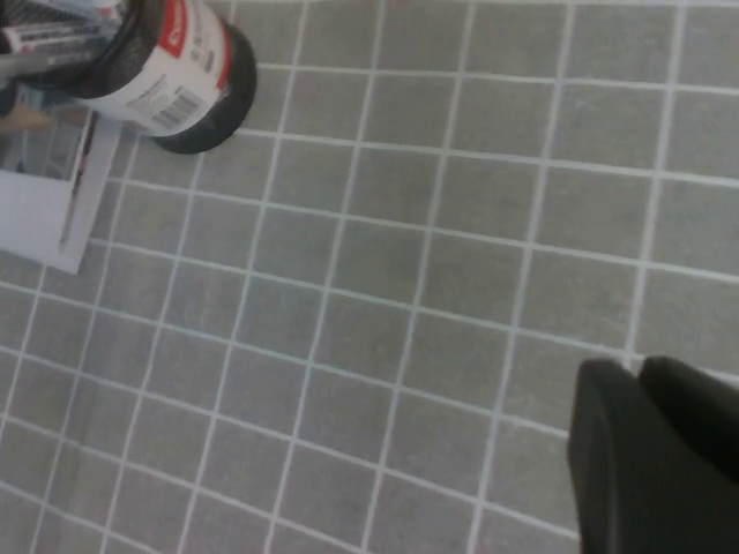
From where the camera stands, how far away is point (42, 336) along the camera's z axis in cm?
42.8

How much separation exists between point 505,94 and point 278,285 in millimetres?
150

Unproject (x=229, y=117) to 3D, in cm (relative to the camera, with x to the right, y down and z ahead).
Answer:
(-7.2, -9.2, 38.4)

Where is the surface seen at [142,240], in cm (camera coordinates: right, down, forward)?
(-12.7, -2.6, 41.0)

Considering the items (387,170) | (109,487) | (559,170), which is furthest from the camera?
(109,487)

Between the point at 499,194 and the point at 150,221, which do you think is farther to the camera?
the point at 150,221

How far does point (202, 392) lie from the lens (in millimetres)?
377

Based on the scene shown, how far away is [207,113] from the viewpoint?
374 mm

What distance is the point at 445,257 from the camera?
0.336 m

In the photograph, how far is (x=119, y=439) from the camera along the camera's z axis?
1.288 feet

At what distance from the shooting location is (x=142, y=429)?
0.387 meters

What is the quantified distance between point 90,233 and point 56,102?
0.083 metres

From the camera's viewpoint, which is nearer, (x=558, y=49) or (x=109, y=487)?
(x=558, y=49)

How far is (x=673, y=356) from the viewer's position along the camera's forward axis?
0.290 m

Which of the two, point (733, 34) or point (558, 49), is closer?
point (733, 34)

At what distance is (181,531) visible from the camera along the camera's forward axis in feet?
1.203

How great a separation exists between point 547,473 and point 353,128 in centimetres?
19.6

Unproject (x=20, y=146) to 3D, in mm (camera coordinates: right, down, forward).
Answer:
(-209, -86, 433)

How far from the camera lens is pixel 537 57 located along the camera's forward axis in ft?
1.101

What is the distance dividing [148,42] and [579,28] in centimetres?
20.0

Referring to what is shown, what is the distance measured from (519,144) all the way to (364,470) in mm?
172

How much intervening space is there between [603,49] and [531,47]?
0.033m

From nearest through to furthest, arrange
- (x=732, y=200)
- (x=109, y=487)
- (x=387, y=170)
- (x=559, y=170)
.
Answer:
(x=732, y=200) < (x=559, y=170) < (x=387, y=170) < (x=109, y=487)
